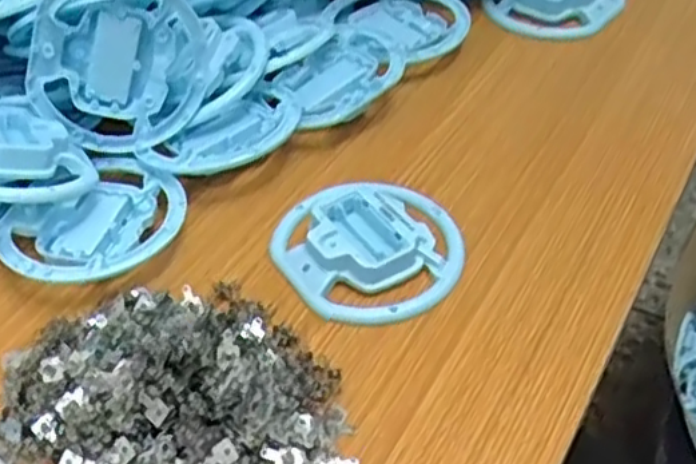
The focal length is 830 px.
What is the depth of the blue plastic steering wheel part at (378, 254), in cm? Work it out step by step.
Opposite edges: (268, 251), (465, 251)
True size ≈ 10.5 cm
Apparent size = 465 - 268 = 197 px
Depth = focal length × true size / apparent size = 830 × 10.5 / 197 = 44.2 cm
